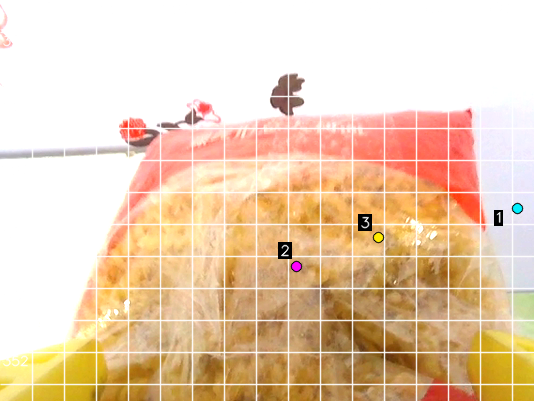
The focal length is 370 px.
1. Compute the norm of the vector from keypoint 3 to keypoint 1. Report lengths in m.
0.403 m
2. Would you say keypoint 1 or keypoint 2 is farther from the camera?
keypoint 1
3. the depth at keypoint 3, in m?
0.115 m
